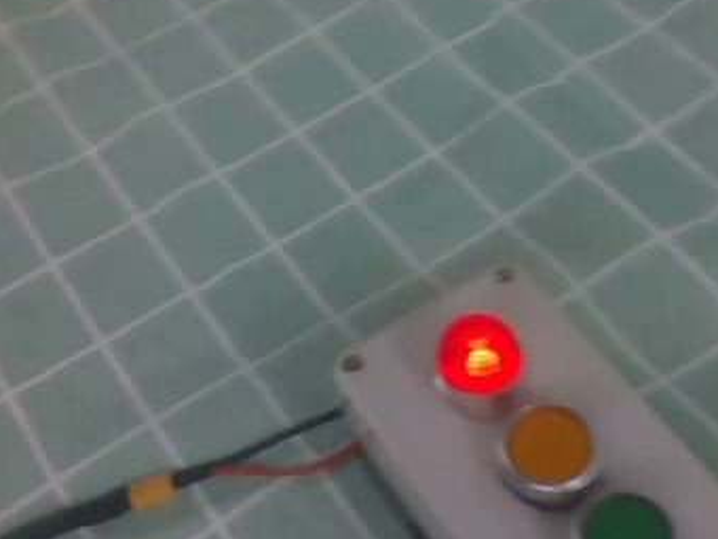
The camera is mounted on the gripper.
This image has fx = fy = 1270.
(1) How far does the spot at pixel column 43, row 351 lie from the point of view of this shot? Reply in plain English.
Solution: I'd say 0.502 m.
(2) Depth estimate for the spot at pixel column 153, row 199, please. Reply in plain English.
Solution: Approximately 0.545 m.
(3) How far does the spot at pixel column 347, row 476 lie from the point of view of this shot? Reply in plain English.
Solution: Close to 0.451 m.
